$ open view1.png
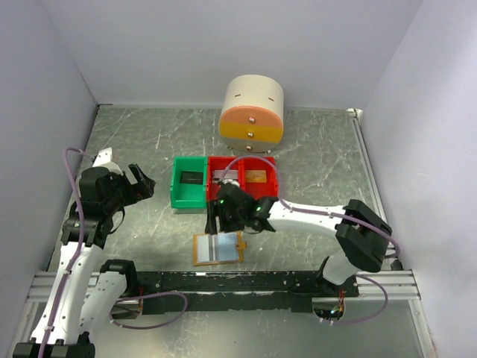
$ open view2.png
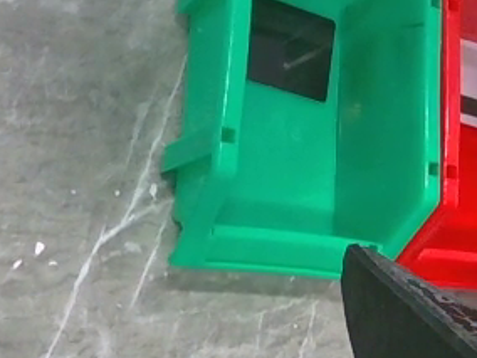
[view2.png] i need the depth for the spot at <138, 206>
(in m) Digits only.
0.346

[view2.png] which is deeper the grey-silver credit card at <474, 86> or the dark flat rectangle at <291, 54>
grey-silver credit card

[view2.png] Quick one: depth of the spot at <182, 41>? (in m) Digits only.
0.370

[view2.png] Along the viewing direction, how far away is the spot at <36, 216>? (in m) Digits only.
0.322

